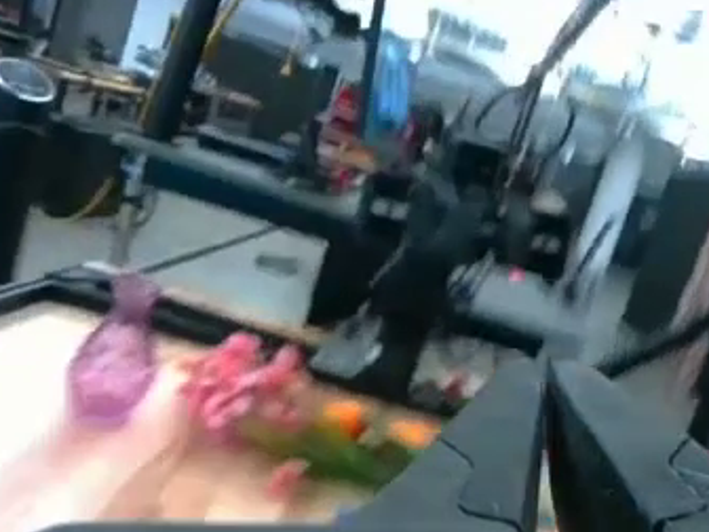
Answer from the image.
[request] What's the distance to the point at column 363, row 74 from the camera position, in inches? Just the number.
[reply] 43.6
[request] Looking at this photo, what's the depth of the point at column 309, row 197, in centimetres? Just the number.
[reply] 109.6
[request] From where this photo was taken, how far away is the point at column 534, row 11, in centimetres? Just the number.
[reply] 377.6
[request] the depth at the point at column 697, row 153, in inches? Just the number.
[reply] 149.3
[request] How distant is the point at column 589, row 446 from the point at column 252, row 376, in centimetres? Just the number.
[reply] 51.2
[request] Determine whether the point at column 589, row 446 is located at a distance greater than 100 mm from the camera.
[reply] no
